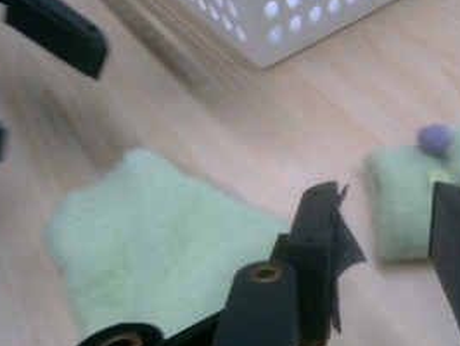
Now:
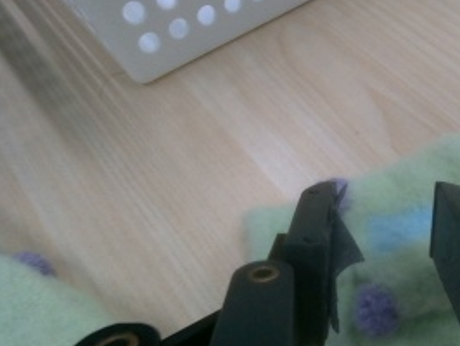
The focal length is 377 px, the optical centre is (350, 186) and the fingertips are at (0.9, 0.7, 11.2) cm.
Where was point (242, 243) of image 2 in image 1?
[361, 179]
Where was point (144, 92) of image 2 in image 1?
[264, 75]
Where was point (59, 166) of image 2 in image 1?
[209, 129]
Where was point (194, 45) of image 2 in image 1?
[303, 38]
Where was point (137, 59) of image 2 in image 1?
[265, 47]
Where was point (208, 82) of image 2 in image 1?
[313, 66]
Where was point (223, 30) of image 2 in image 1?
[325, 26]
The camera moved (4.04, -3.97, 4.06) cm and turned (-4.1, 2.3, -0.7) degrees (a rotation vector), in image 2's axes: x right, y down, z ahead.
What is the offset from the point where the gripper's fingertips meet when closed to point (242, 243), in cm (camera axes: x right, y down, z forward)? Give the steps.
In image 1: (361, 179)
Lens distortion: small
With the camera's turn undone = (361, 179) rotated by (4.1, -2.3, 0.7) degrees = (346, 152)
Shift in x = 346 − 242 = 104 px
Pixels from centre = 346 − 350 = -4 px
Depth = (focal length × move right − pixels from centre × move ahead) / shift = (377 × 4.04 − (-4) × 4.06) / 104 = (1523.08 − (-16.24)) / 104 = 1539.32 / 104 = 14.8 cm
Right of the camera = (x − centre x) × depth / focal length = (242 − 350) × 14.8 / 377 = -4.2 cm
Down from the camera = (y − centre y) × depth / focal length = (243 − 186) × 14.8 / 377 = 2.2 cm
From the fingertips = (right, down, depth) − fingertips = (-4.2, 2.2, 14.8) − (0.9, 0.7, 11.2) = (-5.1, 1.5, 3.6) cm
If I closed now, would that point be between the fingertips? no
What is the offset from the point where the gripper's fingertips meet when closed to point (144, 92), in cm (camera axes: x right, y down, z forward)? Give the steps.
In image 1: (264, 75)
Lens distortion: small
With the camera's turn undone = (264, 75) rotated by (4.1, -2.3, 0.7) degrees = (247, 43)
Shift in x = 247 − 144 = 103 px
Pixels from centre = 247 − 350 = -103 px
Depth = (focal length × move right − pixels from centre × move ahead) / shift = (377 × 4.04 − (-103) × 4.06) / 103 = (1523.08 − (-418.18)) / 103 = 1941.26 / 103 = 18.8 cm
Right of the camera = (x − centre x) × depth / focal length = (144 − 350) × 18.8 / 377 = -10.3 cm
Down from the camera = (y − centre y) × depth / focal length = (92 − 186) × 18.8 / 377 = -4.7 cm
From the fingertips = (right, down, depth) − fingertips = (-10.3, -4.7, 18.8) − (0.9, 0.7, 11.2) = (-11.2, -5.4, 7.6) cm
If I closed now, would that point be between the fingertips? no
